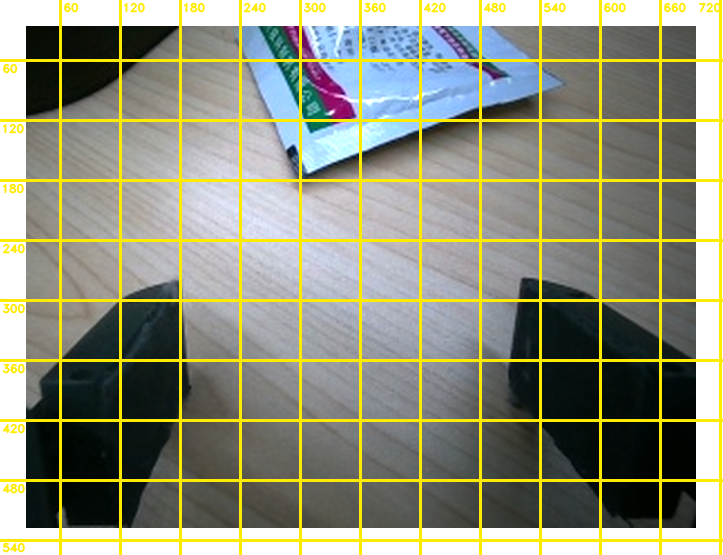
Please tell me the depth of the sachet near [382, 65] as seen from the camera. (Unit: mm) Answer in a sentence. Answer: The distance from the camera to the sachet near [382, 65] comes out to 148mm.
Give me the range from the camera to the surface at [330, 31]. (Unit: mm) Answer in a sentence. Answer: The range from the camera to the surface at [330, 31] is 152mm.
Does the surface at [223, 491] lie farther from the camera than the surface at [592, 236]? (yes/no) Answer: No
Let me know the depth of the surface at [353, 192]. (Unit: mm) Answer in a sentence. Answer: The surface at [353, 192] lies at roughly 131mm from the camera.
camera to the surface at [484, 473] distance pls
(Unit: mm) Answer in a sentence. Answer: The depth at the surface at [484, 473] is 99mm.
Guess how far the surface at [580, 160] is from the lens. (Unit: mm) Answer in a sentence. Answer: From the look of it, the surface at [580, 160] is 144mm from the camera.
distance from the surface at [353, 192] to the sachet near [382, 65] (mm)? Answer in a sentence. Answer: From the surface at [353, 192] to the sachet near [382, 65] it is 46mm.
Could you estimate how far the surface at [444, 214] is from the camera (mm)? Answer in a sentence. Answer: The depth of the surface at [444, 214] is 130mm.
